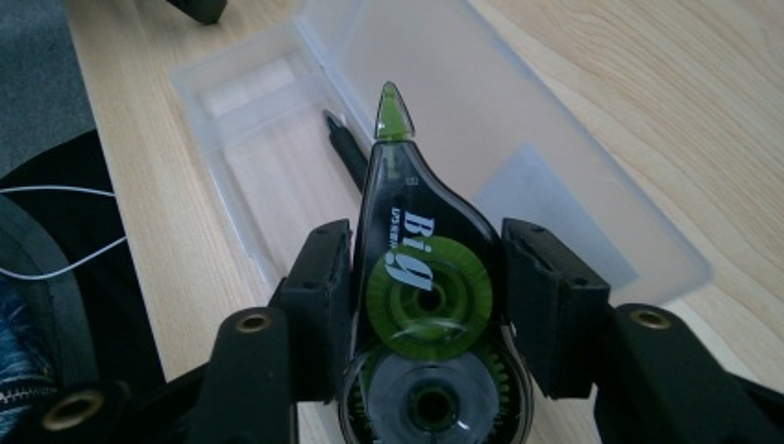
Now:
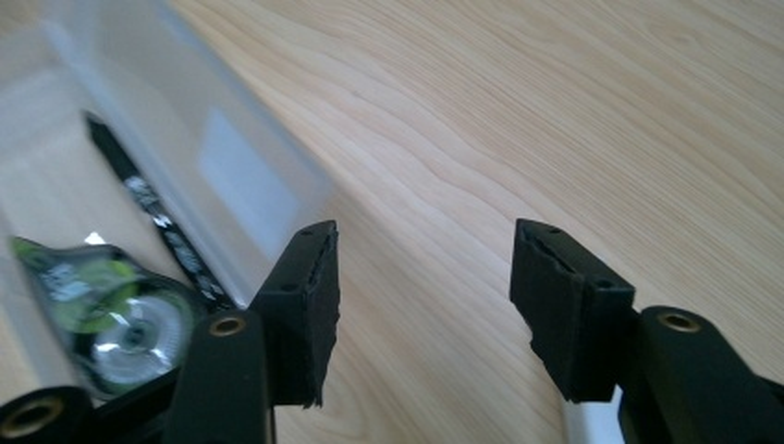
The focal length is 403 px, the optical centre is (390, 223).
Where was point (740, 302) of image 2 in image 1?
out of view
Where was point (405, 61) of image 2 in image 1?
[678, 125]
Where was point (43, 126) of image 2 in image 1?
[287, 115]
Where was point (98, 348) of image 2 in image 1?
hidden
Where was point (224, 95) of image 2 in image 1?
[466, 120]
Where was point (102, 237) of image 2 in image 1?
hidden
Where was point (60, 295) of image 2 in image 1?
hidden
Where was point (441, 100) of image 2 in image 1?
[718, 184]
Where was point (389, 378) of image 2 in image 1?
out of view
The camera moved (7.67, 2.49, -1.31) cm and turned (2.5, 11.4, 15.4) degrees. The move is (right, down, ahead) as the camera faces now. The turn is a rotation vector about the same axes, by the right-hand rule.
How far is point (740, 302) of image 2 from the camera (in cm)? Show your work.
Match in image 1: out of view, so can't triangulate
Depth by eye ≈ 18.5 cm
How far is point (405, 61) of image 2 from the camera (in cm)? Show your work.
Match in image 1: (678, 125)
Lens distortion: small
Without the rotation = (678, 125) rotated by (-2.5, -11.4, -15.4) degrees = (540, 98)
Shift in x = 540 - 405 = 135 px
Pixels from centre = 540 - 390 = 150 px
Depth = (focal length · move right - pixels from centre · move ahead) / shift = (403 · 7.67 - 150 · (-1.31)) / 135 = (3091.01 - (-196.5)) / 135 = 3287.51 / 135 = 24.4 cm
